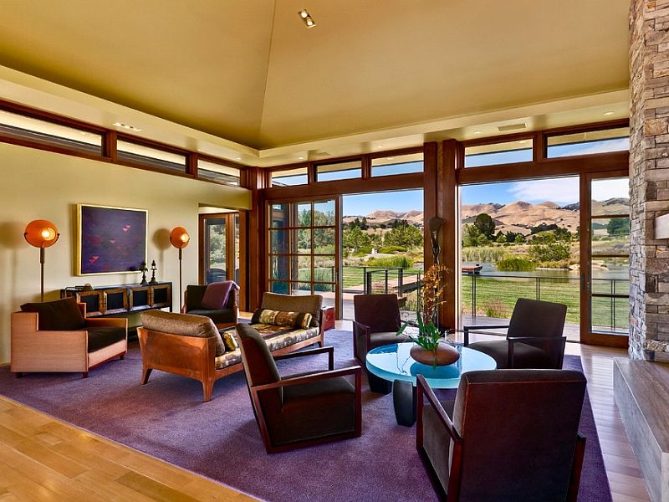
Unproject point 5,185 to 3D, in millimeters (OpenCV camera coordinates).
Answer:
(-3818, -763, 4645)

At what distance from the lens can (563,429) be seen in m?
1.66

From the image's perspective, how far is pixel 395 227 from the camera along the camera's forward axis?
1017 centimetres

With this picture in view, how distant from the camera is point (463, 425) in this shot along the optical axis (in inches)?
65.0

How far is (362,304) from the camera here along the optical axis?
180 inches

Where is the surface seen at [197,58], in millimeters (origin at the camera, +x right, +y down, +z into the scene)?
(-1725, -2442, 4964)

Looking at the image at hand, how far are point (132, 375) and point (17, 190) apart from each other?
2.66m

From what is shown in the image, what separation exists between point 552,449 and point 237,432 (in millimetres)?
2126

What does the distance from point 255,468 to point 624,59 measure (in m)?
5.30

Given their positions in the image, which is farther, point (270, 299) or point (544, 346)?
point (270, 299)

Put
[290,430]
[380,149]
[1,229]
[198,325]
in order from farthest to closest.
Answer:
[380,149] → [1,229] → [198,325] → [290,430]

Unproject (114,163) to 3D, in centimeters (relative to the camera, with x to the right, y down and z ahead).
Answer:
(-317, -126, 571)

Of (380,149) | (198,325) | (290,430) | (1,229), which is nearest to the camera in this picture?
(290,430)

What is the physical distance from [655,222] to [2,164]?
6697mm

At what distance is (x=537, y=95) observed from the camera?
4.75m

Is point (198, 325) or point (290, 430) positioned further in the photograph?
point (198, 325)

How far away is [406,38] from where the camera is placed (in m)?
4.57

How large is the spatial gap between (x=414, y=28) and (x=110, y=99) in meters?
3.84

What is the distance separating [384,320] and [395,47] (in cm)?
334

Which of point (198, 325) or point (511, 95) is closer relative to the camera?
point (198, 325)

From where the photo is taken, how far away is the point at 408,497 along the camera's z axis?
82.5 inches

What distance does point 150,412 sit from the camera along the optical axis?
325cm

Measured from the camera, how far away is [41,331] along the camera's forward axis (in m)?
4.12
